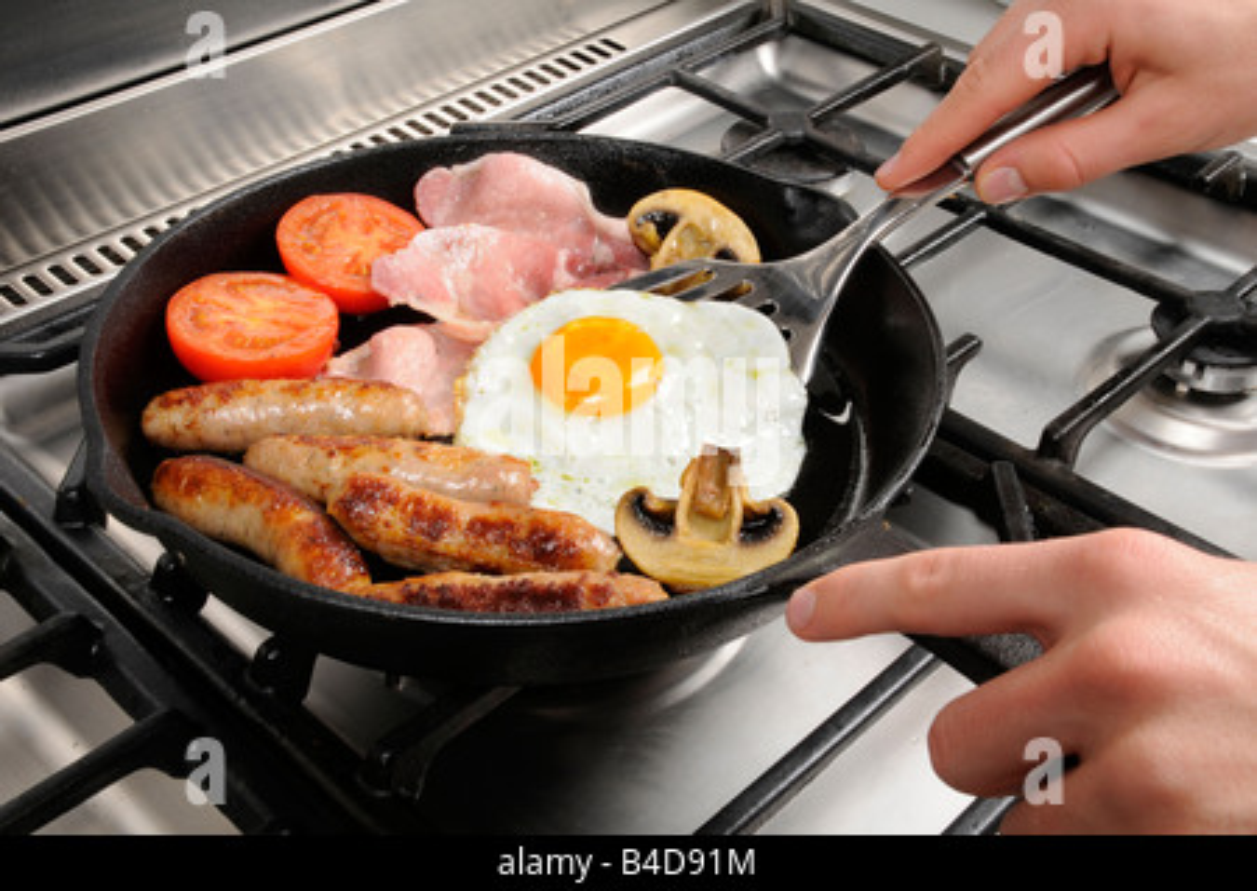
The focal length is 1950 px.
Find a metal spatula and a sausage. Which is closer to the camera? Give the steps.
Metal spatula: at (839, 252), depth ≈ 69.0 cm
Sausage: at (520, 590), depth ≈ 57.6 cm
Comparison: 57.6 < 69.0
Answer: sausage
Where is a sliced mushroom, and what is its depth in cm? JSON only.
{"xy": [705, 526], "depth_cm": 61.6}
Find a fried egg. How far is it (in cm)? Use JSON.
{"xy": [632, 398], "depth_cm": 69.1}
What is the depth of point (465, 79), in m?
0.873
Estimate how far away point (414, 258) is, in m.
0.715
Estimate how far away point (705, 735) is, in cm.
60.6
